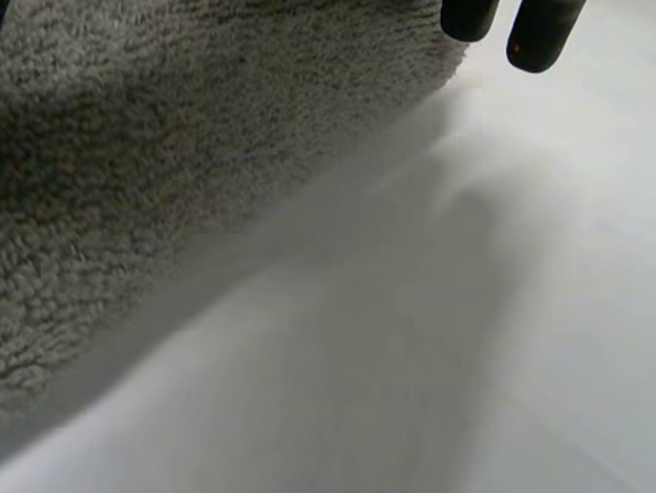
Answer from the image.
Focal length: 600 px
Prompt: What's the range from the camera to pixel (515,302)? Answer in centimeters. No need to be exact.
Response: approx. 16 cm

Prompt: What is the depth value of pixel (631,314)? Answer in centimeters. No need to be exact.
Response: approx. 17 cm

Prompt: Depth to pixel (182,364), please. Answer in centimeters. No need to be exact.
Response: approx. 12 cm

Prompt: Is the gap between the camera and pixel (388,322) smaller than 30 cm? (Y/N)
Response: Y

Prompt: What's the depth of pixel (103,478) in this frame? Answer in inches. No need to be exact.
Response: approx. 4 in

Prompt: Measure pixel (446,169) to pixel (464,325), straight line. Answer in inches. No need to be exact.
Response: approx. 3 in

